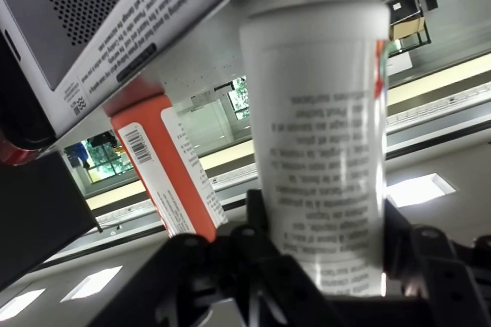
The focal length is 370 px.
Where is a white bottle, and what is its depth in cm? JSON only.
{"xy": [312, 43], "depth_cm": 11.2}
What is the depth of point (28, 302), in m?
3.898
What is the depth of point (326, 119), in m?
0.119
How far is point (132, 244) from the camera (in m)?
4.487
